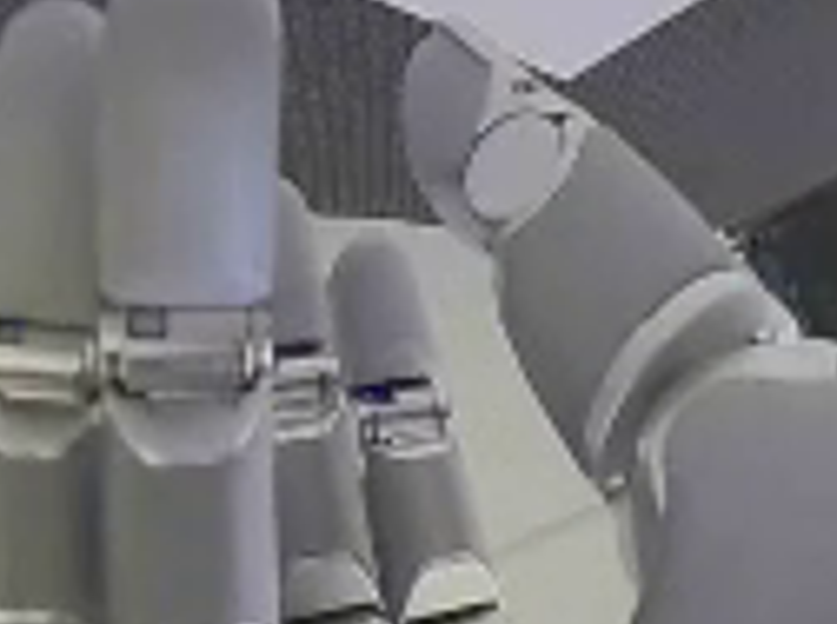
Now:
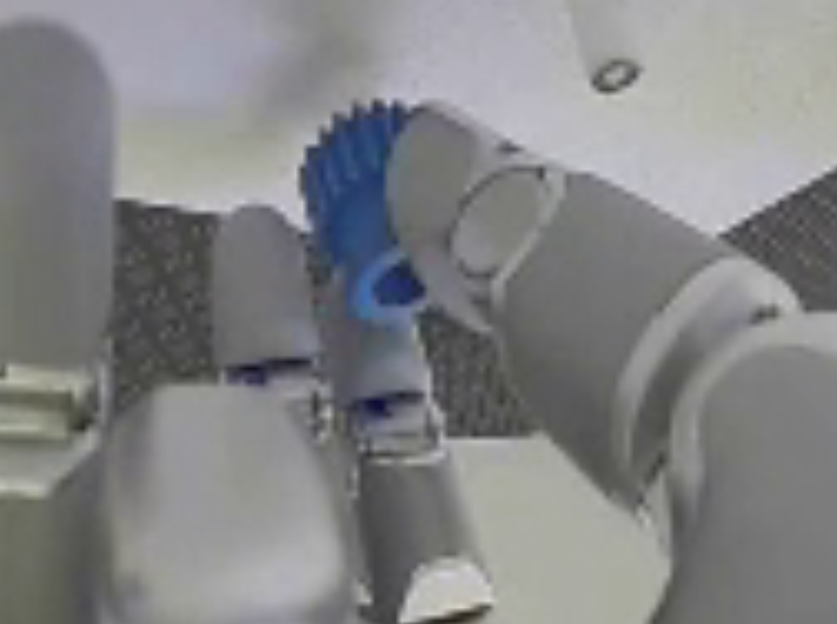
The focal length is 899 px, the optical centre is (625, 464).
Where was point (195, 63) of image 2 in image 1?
out of view
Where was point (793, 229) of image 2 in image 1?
[691, 38]
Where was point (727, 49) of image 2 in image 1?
out of view
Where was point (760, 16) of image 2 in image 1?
out of view
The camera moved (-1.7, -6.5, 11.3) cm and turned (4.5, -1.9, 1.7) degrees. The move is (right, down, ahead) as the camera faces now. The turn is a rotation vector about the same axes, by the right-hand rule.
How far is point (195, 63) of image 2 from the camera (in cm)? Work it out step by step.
Same point in image 1: out of view, so can't triangulate
Depth by eye ≈ 11.5 cm
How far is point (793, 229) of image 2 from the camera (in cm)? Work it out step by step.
Same point in image 1: (691, 38)
Lens distortion: too large to triangulate
Depth by eye ≈ 30.4 cm
